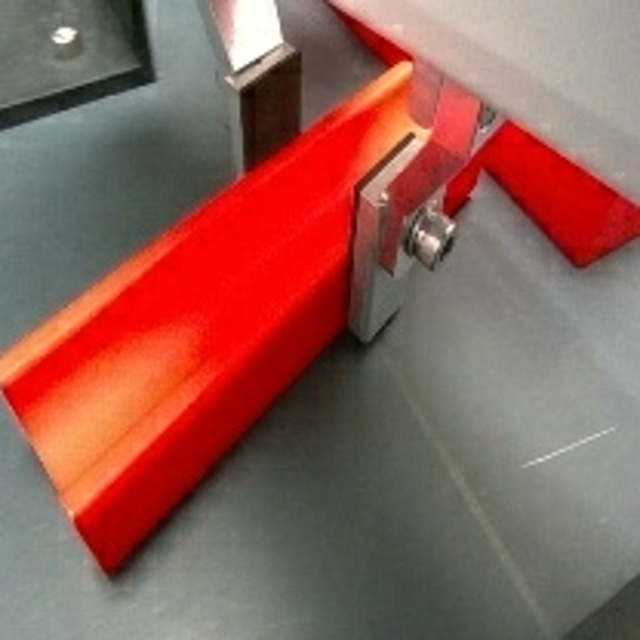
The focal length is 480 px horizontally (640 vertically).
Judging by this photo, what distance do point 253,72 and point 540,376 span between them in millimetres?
111

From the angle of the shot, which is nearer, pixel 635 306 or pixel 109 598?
pixel 109 598

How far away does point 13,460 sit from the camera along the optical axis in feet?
0.381

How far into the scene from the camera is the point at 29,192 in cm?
16.8

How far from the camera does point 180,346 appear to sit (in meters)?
0.117

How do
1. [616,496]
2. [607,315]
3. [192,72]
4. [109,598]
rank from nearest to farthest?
[109,598], [616,496], [607,315], [192,72]

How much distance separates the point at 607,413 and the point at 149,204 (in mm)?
151

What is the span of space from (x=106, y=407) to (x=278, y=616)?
5.2cm

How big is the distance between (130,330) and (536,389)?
110 mm

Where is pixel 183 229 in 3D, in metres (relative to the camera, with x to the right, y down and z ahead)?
(-0.038, -0.019, 0.130)

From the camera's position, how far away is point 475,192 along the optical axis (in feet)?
0.592

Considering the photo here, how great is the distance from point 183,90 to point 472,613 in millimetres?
184

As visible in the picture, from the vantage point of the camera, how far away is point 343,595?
0.105 meters

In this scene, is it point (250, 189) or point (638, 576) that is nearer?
point (638, 576)

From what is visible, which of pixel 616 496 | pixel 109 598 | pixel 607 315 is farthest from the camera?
pixel 607 315

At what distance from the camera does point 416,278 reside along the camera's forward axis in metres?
0.156

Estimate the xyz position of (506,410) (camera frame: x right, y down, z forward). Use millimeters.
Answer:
(51, 19, 132)

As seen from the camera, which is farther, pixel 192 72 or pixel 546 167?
pixel 192 72

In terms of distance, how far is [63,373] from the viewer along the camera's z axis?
4.23 inches

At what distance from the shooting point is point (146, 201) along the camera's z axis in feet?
0.553

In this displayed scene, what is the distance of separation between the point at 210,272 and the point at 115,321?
2.6 centimetres

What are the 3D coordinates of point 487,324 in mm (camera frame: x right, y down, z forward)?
(51, 1, 148)

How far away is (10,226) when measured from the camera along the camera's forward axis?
0.520 ft
